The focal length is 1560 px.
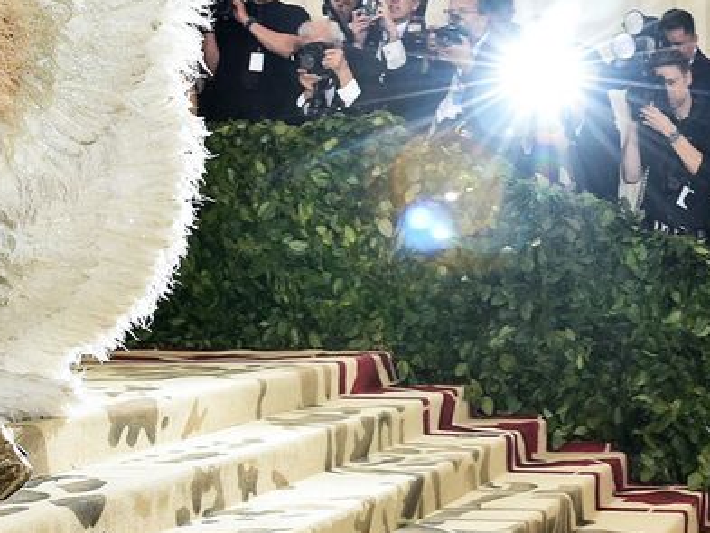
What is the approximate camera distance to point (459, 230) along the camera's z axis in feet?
20.9

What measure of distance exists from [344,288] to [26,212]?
2908mm

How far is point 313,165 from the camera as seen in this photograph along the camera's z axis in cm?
655

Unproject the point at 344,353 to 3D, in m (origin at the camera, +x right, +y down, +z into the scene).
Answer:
(-0.04, 0.35, 6.37)

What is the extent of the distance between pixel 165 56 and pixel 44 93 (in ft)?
0.96

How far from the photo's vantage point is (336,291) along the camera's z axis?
21.5ft

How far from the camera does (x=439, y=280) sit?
639cm

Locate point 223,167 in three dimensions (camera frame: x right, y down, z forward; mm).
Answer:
(-552, -423, 6652)

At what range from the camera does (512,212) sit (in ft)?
20.8

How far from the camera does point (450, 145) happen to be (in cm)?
642

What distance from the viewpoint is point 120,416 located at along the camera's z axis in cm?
424

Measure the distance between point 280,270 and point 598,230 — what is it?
1346mm

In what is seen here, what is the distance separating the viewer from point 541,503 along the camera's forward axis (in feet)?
16.6

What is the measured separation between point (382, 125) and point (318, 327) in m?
0.89

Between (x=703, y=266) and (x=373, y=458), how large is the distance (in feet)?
5.47

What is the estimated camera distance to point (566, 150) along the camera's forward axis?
7.03 metres

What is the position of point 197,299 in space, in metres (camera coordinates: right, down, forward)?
(-0.66, 0.13, 6.72)

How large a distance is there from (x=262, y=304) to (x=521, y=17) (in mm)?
3783
